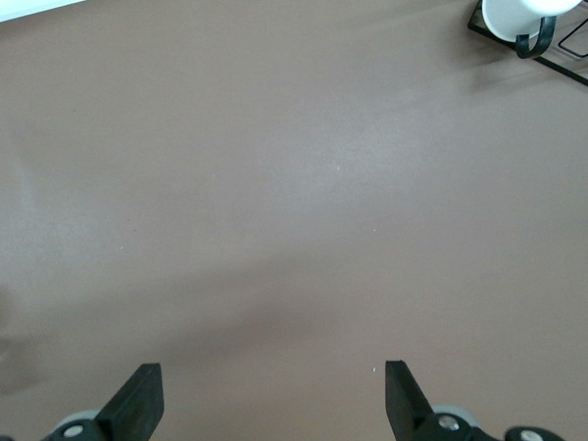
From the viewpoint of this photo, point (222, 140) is 60 centimetres away.
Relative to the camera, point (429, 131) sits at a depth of 58 centimetres.
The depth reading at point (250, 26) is 59 centimetres.
